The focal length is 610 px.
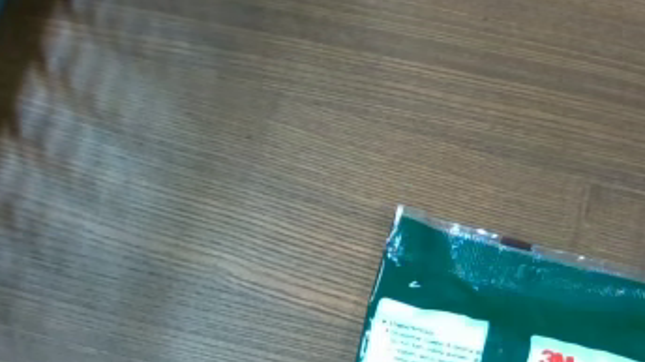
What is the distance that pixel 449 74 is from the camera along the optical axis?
31.8cm

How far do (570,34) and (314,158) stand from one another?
0.15 metres

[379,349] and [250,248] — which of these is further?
[250,248]

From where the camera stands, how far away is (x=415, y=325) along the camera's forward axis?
0.888 feet

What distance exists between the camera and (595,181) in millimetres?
296

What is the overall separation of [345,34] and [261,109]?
6.1cm

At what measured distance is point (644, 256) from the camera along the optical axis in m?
0.28

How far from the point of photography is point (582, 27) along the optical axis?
32.2cm

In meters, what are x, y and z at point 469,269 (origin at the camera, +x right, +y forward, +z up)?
(0.070, 0.282, -0.042)

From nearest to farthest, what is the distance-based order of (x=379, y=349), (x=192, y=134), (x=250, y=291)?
(x=379, y=349) < (x=250, y=291) < (x=192, y=134)

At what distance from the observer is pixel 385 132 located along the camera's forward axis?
311 mm

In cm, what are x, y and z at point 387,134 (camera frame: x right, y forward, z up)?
(3.3, 31.0, 2.4)

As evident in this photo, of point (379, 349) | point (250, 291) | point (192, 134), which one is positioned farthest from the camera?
point (192, 134)

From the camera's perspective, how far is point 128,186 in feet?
1.02

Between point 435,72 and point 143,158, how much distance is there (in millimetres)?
155

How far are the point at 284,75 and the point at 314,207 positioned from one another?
7.2 cm

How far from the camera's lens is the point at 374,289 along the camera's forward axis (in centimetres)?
28.6

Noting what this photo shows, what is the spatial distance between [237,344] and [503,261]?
131 mm

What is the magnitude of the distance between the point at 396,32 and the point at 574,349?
0.18 metres

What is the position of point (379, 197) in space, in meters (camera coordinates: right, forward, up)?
(0.029, 0.301, -0.009)

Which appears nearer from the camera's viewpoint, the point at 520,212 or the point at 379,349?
the point at 379,349

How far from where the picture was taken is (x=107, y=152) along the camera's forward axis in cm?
31.6
